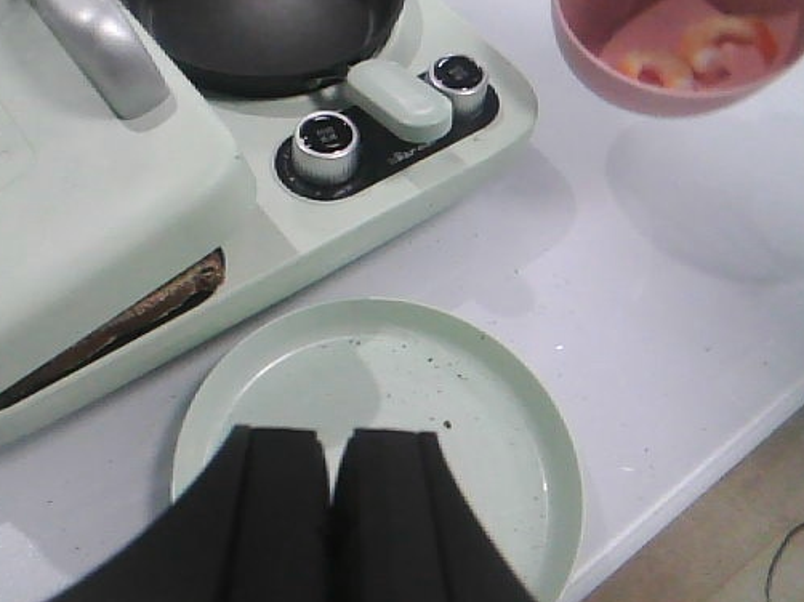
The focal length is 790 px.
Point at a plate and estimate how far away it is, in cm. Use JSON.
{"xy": [332, 367], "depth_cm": 40.2}
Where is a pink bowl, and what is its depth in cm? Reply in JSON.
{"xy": [617, 7], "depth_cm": 42.7}
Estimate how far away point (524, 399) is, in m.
0.39
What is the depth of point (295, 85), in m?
0.42
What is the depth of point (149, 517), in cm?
36.2
